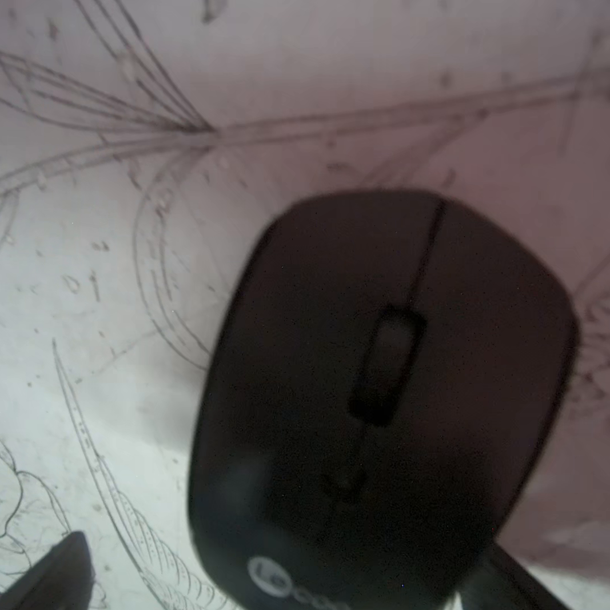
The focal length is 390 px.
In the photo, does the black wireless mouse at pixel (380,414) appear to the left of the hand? no
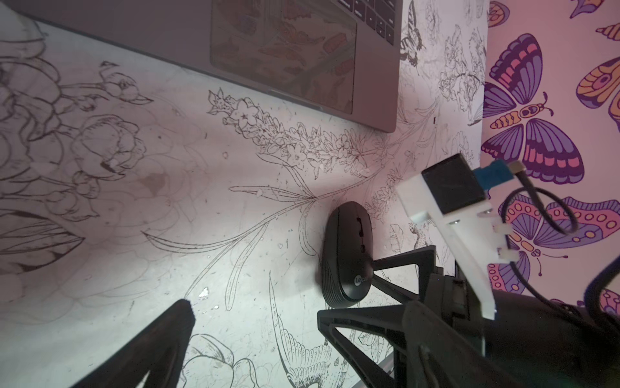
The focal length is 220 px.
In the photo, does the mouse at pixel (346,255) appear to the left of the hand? no
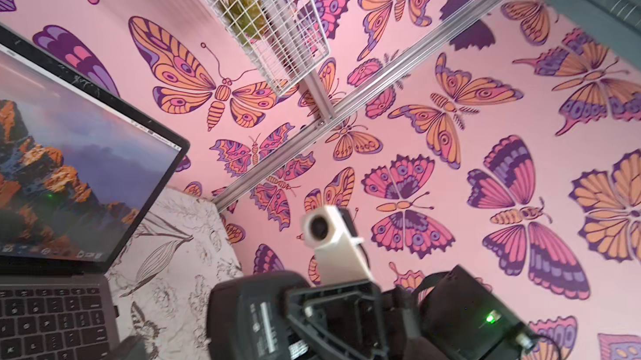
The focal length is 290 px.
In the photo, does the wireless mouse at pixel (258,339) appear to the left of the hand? yes
